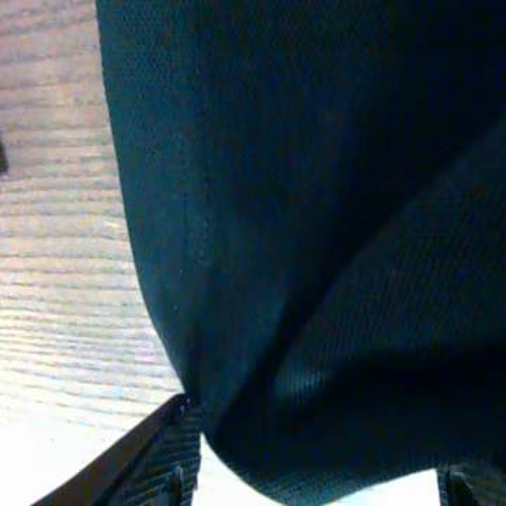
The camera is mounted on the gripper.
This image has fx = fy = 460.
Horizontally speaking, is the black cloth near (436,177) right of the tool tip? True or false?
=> true
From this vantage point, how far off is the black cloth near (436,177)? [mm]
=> ~76 mm
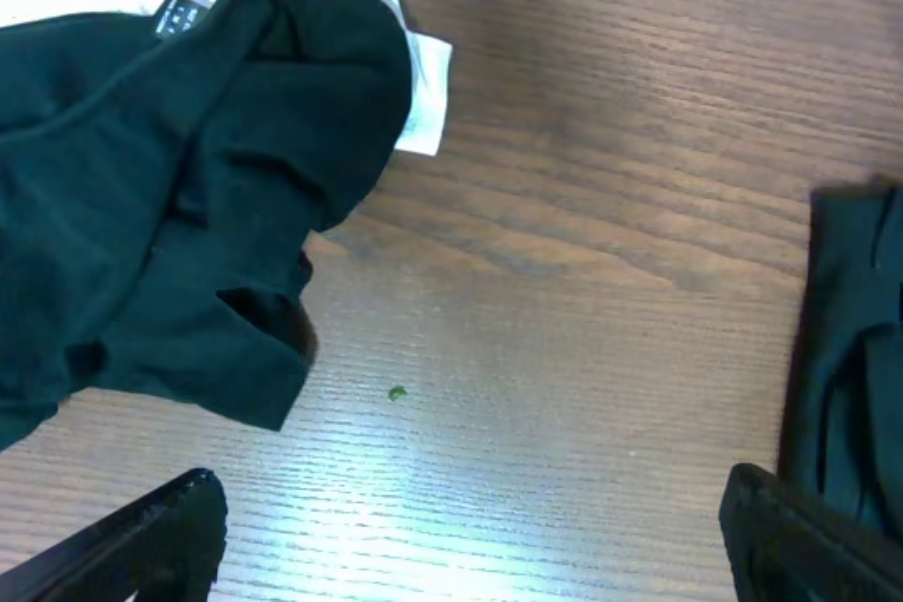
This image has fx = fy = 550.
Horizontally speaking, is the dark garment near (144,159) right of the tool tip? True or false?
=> false
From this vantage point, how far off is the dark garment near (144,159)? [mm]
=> ~202 mm
